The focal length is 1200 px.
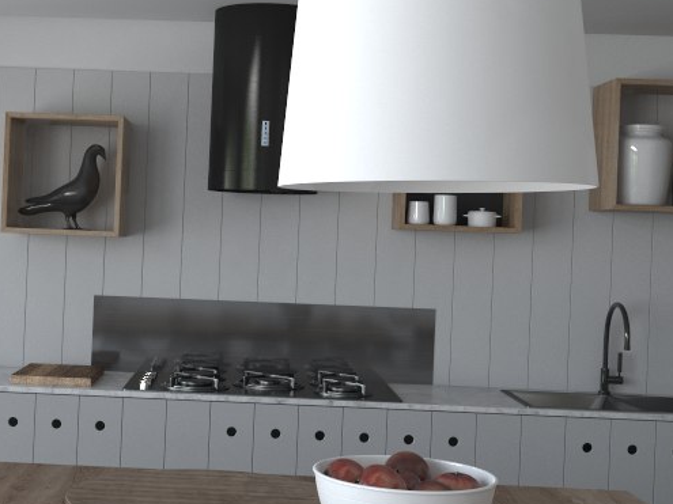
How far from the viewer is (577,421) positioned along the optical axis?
4262 millimetres

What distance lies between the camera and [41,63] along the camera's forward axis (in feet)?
15.3

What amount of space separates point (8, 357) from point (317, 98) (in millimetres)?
3358

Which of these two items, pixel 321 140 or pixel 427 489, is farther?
pixel 427 489

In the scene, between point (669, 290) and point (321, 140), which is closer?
point (321, 140)

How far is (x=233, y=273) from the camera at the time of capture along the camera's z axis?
186 inches

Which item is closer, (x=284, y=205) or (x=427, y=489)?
(x=427, y=489)

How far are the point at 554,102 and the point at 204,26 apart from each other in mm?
3299

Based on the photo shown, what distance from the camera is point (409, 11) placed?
5.12 ft

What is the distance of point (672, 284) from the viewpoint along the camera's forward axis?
4.86 metres

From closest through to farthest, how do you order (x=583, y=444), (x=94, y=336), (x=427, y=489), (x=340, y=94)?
(x=340, y=94) < (x=427, y=489) < (x=583, y=444) < (x=94, y=336)

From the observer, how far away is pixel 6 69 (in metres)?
4.65

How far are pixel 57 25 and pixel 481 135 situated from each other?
11.4 ft

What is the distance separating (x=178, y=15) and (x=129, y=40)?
0.24 meters

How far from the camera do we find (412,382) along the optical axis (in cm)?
479

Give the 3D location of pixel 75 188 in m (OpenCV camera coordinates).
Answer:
(-0.99, -0.24, 4.48)

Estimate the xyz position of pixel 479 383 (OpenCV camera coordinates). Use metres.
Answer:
(0.55, 0.51, 4.81)

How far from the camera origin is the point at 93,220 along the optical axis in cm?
469

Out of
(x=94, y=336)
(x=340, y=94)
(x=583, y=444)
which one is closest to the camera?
(x=340, y=94)

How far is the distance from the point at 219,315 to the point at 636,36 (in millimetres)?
1966

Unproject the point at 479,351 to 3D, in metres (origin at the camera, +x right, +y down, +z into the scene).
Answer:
(0.55, 0.39, 4.81)

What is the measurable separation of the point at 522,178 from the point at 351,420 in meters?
2.73

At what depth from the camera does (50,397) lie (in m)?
4.12
